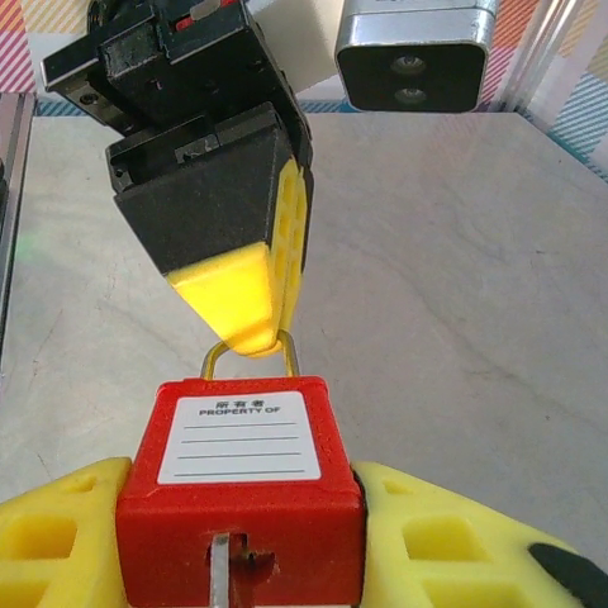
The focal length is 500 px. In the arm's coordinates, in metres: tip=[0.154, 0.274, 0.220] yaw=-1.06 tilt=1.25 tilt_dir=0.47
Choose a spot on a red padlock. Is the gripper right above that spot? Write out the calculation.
Red padlock: pixel (242, 461)
Spot straight below the gripper: (240, 493)
Gap right in the image ≈ -0.002 m
Gap up in the image ≈ -0.001 m
Image right, in the arm's axes = (cos(yaw), sin(yaw)) = (cos(-1.06), sin(-1.06)) = (0.489, -0.872)
Image up, in the arm's axes = (-sin(yaw), cos(yaw)) = (0.872, 0.489)
Move = gap right * image right + gap up * image up = -0.002 * (0.489, -0.872) + (-0.001) * (0.872, 0.489) = (-0.002, 0.001) m
Goal = tip + move = (0.154, 0.274) + (-0.002, 0.001) = (0.152, 0.275) m
Distance to move = sqrt((-0.002)^2 + 0.001^2) = 0.002 m
Lined up (within 0.02 m)? 0.002 < 0.02, so yes
